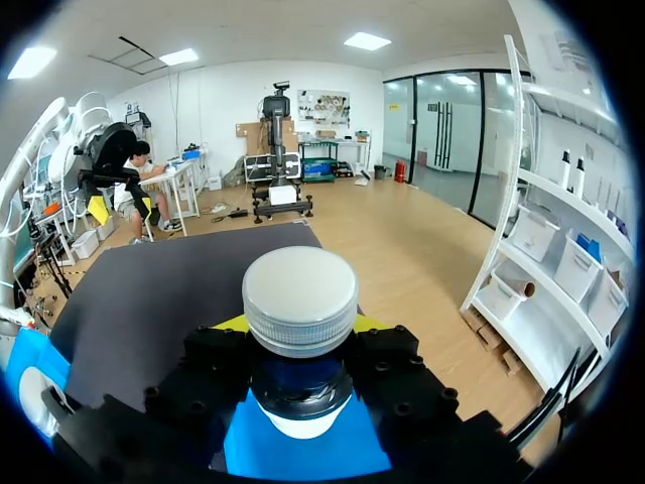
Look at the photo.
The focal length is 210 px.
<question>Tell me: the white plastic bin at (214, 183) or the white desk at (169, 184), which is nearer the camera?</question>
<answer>the white desk</answer>
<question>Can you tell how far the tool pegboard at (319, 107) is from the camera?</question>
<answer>3684 mm</answer>
